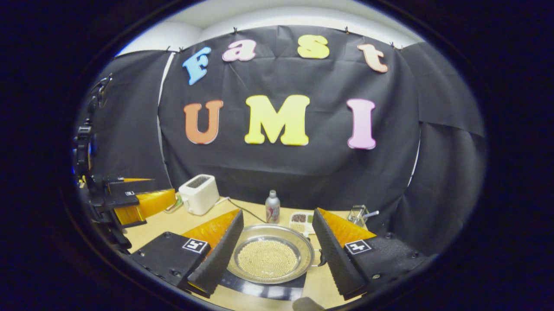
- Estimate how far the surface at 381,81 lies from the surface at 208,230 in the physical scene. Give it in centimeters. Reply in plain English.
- Roughly 95.7 cm.
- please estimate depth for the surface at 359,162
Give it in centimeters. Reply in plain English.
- Estimated at 65.3 cm.
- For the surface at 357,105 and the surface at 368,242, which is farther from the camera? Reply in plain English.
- I think the surface at 357,105.
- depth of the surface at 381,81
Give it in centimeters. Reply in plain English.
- The surface at 381,81 sits about 50.3 cm away.
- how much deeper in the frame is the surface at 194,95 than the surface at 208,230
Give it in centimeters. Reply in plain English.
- 64.5 cm behind.
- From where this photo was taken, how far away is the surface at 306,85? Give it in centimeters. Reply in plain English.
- That's 63.2 cm.
